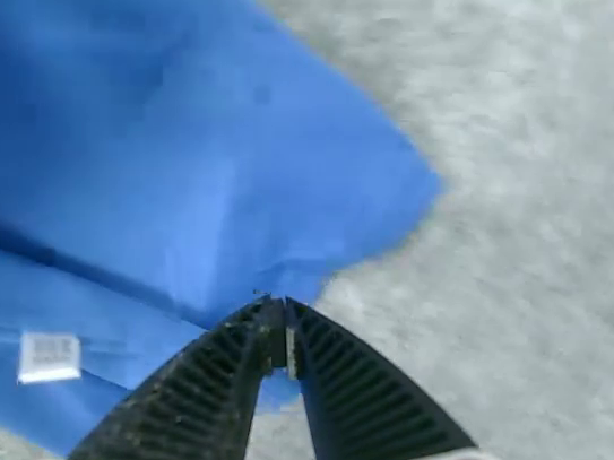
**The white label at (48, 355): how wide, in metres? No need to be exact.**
0.02 metres

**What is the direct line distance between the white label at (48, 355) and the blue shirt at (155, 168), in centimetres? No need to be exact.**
8 centimetres

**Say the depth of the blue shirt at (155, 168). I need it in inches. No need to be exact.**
7 inches

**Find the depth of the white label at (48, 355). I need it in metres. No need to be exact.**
0.19 metres

